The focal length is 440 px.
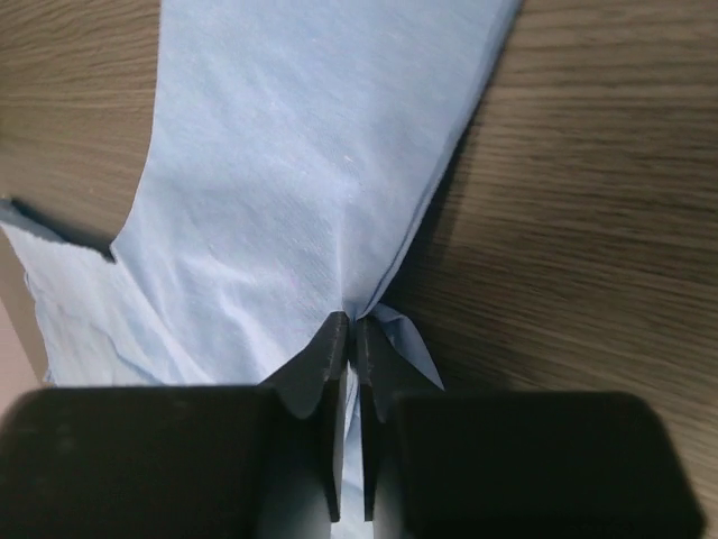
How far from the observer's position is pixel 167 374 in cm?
29.6

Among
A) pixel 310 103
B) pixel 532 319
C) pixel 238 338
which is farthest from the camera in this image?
pixel 238 338

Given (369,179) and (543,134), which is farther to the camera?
(369,179)

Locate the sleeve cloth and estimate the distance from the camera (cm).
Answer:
(315, 168), 15.2 cm

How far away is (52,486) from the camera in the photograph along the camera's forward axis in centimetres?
3.0

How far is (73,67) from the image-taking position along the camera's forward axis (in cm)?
24.3

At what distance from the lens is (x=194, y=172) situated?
0.197 meters

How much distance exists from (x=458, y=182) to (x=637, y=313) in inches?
2.21

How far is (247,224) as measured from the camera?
184mm

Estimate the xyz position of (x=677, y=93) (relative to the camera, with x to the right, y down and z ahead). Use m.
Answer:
(0.064, -0.035, 0.087)

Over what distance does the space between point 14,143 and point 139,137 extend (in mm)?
217

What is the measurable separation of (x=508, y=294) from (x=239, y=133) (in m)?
0.117

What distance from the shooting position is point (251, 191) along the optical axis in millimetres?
176

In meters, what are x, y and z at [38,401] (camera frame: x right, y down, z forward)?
(-0.025, 0.010, 0.034)

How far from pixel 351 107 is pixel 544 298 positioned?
0.080 meters

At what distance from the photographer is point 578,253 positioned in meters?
0.110

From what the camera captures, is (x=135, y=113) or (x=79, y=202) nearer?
(x=135, y=113)

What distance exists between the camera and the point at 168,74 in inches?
7.35
